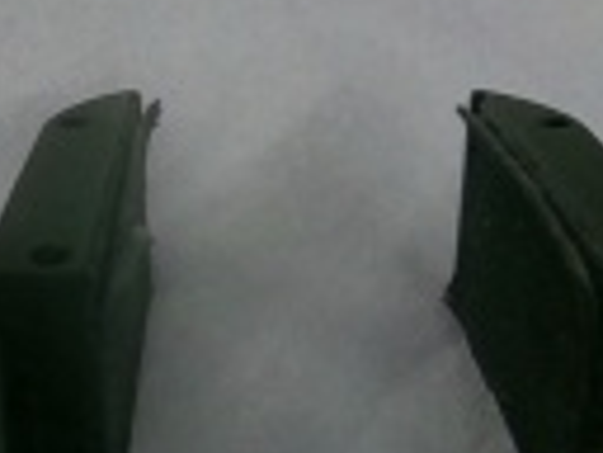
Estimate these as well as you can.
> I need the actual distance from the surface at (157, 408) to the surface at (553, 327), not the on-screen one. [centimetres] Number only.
3.9
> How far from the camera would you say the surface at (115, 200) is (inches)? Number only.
3.3
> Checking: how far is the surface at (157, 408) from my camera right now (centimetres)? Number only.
10.0
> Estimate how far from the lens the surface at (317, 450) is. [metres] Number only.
0.105
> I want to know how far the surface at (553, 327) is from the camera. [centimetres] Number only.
8.2
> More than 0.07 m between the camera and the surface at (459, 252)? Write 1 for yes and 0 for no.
1
